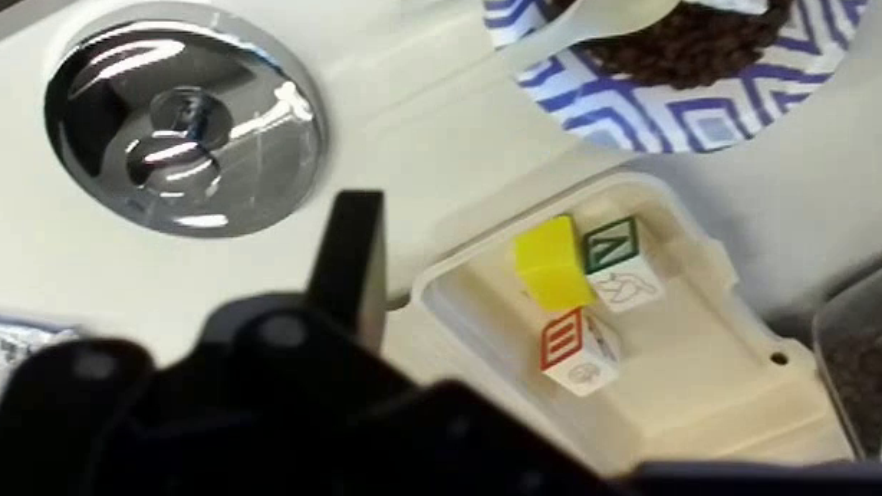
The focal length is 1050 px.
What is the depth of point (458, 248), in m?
0.55
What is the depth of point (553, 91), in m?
0.45
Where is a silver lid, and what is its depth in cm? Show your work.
Position in the image: (180, 99)
Edge pixels: (76, 44), (302, 200)
Apparent size = √((302 − 76)² + (200 − 44)²) = 275 px
Physical size ≈ 12.5 cm
Distance = focal length × physical size / apparent size = 1050 × 12.5 / 275 = 47.7 cm
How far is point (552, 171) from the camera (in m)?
0.52
